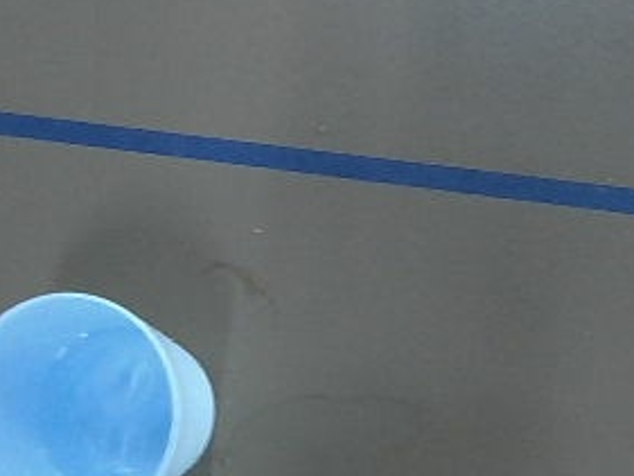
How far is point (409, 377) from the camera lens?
0.406 metres

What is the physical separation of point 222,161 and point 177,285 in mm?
54

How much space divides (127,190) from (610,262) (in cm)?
19.8

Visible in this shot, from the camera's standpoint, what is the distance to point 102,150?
440 millimetres

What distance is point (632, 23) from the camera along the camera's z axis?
1.359ft

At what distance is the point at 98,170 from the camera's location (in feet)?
1.441

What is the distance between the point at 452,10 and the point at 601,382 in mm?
161

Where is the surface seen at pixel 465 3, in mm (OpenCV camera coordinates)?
(62, -97, 426)

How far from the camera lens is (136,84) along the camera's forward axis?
443 mm

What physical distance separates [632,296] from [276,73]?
0.170m

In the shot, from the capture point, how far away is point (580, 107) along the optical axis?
0.412 m

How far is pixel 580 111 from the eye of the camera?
412 mm

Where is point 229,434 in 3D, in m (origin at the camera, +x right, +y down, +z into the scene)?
(-0.035, 0.077, 0.414)

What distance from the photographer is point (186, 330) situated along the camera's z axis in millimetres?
423

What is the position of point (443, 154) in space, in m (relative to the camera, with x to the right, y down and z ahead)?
(0.051, -0.034, 0.418)

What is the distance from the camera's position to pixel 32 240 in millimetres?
438

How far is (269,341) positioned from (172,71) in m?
0.122

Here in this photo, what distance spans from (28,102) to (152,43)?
0.059 m
